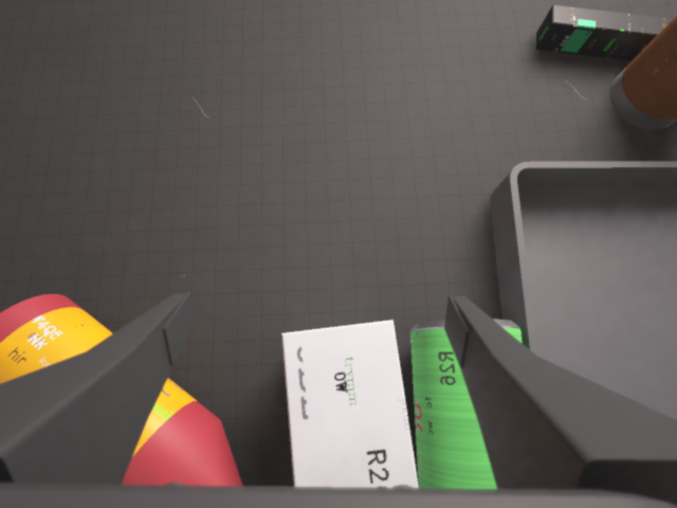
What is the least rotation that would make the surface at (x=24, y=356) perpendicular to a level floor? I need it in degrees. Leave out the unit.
76
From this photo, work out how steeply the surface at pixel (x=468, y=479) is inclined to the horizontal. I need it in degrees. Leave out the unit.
23
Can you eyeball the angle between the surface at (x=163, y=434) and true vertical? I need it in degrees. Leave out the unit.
54
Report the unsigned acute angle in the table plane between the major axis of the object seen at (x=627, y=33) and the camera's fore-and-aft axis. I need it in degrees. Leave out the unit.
79
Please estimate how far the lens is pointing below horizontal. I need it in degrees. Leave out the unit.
75
